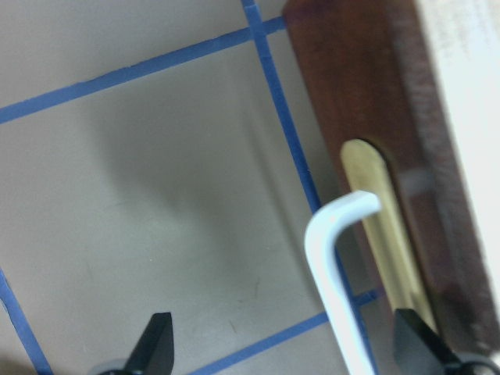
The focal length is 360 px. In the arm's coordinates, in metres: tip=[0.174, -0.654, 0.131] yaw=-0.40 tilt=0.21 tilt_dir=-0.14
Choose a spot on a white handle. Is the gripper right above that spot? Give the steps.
White handle: at (355, 206)
Spot straight below the gripper: (236, 251)
Gap right in the picture ≈ 0.027 m
Gap up in the picture ≈ 0.051 m
Picture right, in the arm's axes = (cos(yaw), sin(yaw)) = (cos(-0.40), sin(-0.40)) = (0.921, -0.389)
Picture up, in the arm's axes = (-sin(yaw), cos(yaw)) = (0.389, 0.921)
Move = gap right × picture right + gap up × picture up = 0.027 × (0.921, -0.389) + 0.051 × (0.389, 0.921) = (0.045, 0.036) m
Goal = tip + move = (0.174, -0.654) + (0.045, 0.036) = (0.219, -0.618) m
Distance to move = √(0.045² + 0.036²) = 0.058 m
Lined up (within 0.02 m)? 0.058 ≥ 0.02, so no
